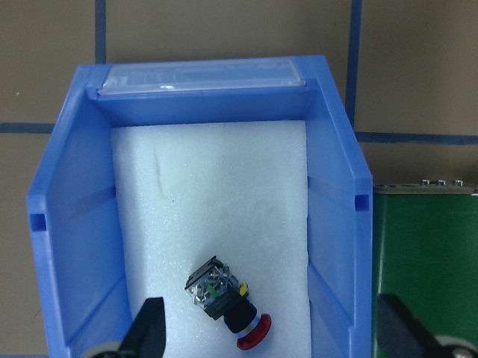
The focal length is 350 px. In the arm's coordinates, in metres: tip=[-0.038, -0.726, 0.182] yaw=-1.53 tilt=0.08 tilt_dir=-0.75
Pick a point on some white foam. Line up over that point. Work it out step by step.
White foam: at (206, 190)
Where the gripper would land: (247, 233)
Gap right in the picture ≈ -0.035 m
Gap up in the picture ≈ 0.040 m
Picture right, in the arm's axes = (cos(yaw), sin(yaw)) = (cos(-1.53), sin(-1.53)) = (0.041, -0.999)
Picture up, in the arm's axes = (-sin(yaw), cos(yaw)) = (0.999, 0.041)
Move = gap right · picture right + gap up · picture up = -0.035 · (0.041, -0.999) + 0.040 · (0.999, 0.041) = (0.039, 0.037) m
Goal = tip + move = (-0.038, -0.726) + (0.039, 0.037) = (0.001, -0.689) m
Distance to move = √(0.039² + 0.037²) = 0.054 m
Lined up to begin with (within 0.02 m)? 0.054 ≥ 0.02, so no
